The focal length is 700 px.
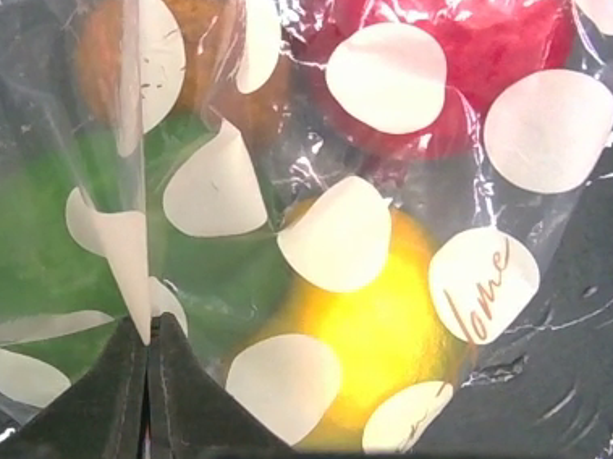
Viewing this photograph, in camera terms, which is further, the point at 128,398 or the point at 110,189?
the point at 110,189

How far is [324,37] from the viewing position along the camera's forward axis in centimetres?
16.9

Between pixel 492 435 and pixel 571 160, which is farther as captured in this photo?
pixel 492 435

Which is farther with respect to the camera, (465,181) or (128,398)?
(465,181)

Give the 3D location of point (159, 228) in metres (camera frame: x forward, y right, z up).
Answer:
(0.162, -0.035, 0.000)

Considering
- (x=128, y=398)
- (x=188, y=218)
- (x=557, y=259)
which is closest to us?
(x=128, y=398)

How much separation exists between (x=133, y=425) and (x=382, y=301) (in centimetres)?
9.3

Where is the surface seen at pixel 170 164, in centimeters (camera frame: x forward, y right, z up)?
(16.3, -3.2, 1.5)

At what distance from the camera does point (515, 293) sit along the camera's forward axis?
176 millimetres

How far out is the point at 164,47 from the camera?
0.16 meters

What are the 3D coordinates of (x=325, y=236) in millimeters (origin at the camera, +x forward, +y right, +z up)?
(166, 4, -2)

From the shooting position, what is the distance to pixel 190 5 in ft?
0.54

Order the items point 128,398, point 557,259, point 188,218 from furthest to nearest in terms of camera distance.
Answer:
1. point 557,259
2. point 188,218
3. point 128,398

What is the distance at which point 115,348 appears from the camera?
11.5 centimetres

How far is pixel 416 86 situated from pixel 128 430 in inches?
4.55

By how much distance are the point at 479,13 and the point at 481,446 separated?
0.16 meters

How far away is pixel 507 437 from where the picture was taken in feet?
0.87

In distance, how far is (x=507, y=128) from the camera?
17.7cm

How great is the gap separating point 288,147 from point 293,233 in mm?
21

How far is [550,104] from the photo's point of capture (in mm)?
178

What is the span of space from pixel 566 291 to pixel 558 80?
0.10m

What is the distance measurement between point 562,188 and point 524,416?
11.4cm

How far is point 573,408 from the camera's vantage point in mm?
265
